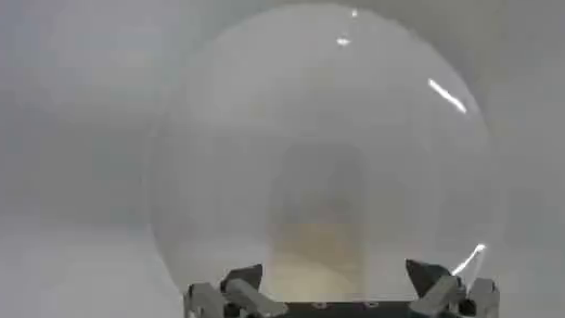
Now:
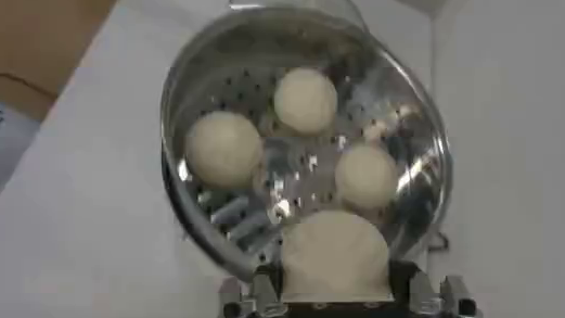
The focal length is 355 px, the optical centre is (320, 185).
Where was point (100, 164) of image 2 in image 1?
out of view
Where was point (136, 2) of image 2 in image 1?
out of view
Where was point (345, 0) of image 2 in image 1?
out of view
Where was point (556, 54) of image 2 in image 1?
out of view
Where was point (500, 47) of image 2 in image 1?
out of view
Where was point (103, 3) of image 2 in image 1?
out of view
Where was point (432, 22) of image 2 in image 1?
out of view
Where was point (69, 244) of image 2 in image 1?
out of view
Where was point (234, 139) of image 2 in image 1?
out of view
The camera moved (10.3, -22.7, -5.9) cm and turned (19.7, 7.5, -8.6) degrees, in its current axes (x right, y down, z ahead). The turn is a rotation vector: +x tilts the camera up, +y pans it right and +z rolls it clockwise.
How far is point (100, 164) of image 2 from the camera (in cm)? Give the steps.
Same point in image 1: out of view, so can't triangulate
Depth by eye ~ 46.9 cm
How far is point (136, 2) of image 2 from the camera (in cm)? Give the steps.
Same point in image 1: out of view, so can't triangulate
Depth by eye ~ 58.7 cm
